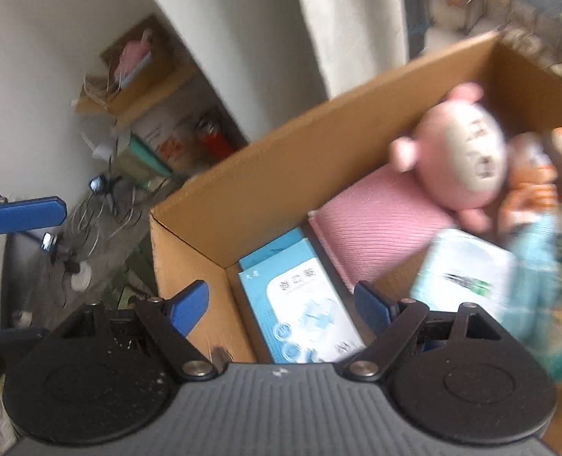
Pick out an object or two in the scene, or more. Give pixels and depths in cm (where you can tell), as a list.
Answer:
- red flask [211, 137]: 79.9 cm
- pink plush pig [461, 166]: 20.3 cm
- open cardboard box [276, 170]: 22.6 cm
- folded pink cloth [375, 223]: 24.9 cm
- orange toy [529, 192]
- silvery-blue packet [465, 275]: 17.8 cm

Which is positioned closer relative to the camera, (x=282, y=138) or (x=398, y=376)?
(x=398, y=376)

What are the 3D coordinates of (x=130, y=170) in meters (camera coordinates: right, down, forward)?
(-0.557, -0.210, 0.928)

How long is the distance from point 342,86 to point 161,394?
686mm

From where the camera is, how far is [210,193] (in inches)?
8.68

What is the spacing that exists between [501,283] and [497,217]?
9.2 cm

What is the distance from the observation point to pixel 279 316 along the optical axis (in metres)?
0.25

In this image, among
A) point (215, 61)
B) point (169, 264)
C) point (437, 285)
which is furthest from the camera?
point (215, 61)

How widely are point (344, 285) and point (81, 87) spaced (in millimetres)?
1300

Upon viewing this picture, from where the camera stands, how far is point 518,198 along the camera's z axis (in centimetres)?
20.4

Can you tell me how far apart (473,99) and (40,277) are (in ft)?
6.23

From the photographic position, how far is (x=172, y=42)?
72.3 centimetres

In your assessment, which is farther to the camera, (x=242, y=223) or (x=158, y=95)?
(x=158, y=95)

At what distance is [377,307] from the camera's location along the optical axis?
3.88 inches

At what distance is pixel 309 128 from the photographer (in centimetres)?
20.5

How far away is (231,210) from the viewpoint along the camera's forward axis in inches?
9.53

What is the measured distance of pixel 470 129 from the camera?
202mm

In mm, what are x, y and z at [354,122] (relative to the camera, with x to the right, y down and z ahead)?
(60, -85, 214)
